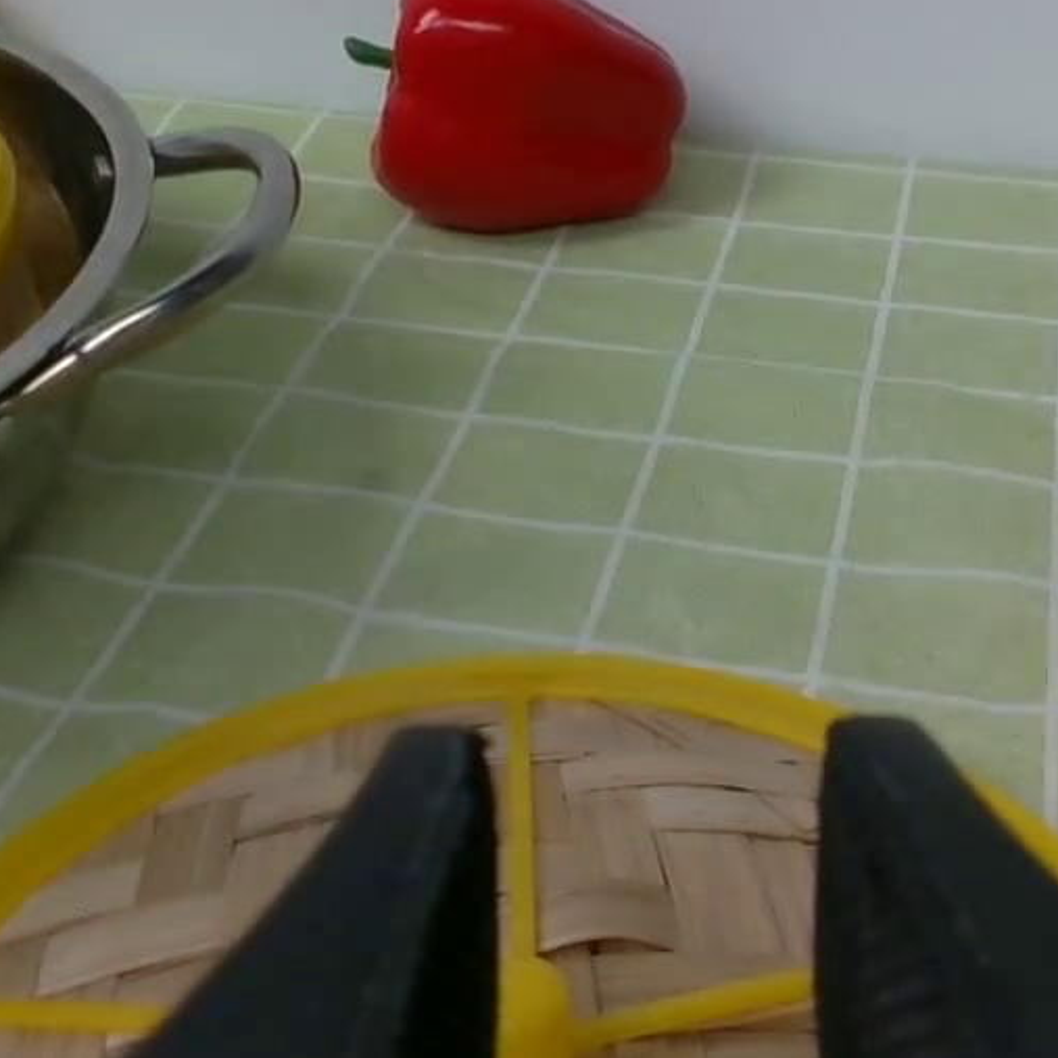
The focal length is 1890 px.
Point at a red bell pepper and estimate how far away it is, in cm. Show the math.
Position in the image: (533, 111)
Edge pixels: (383, 112), (677, 71)
Apparent span = √((677 - 383)² + (112 - 71)²) = 297 px
True span ≈ 8.3 cm
Distance from the camera = focal length × true span / apparent span = 1890 × 8.3 / 297 = 52.8 cm
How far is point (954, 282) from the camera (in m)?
0.504
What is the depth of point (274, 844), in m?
0.322
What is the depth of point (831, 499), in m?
0.425
